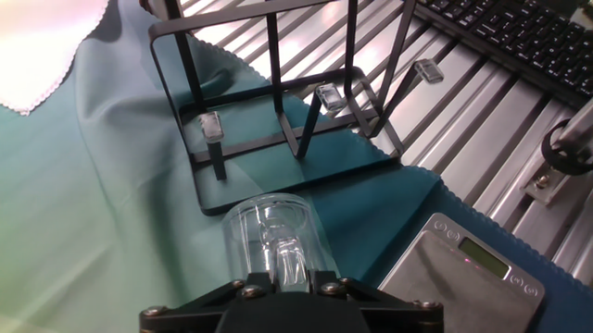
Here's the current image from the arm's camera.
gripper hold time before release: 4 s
### Where along the depth axis is the cup rack at column 277, row 102, counting from the camera, in meters? Digits only.
0.429

### Can you tell me which is farther away, the point at column 98, row 72 or the point at column 71, row 265?
point at column 98, row 72

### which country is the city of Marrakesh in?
Marrakesh is in Morocco.

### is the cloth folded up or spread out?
It's spread out over the surface, with some wrinkles.

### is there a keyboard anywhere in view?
Yes, part of a black keyboard is visible at the top right.

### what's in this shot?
A gripper is at a clear glass or plastic cup next to a black metal rack on a teal cloth, with a silver device with a small screen and part of a keyboard to the right.

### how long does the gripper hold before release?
It holds for 4 s.

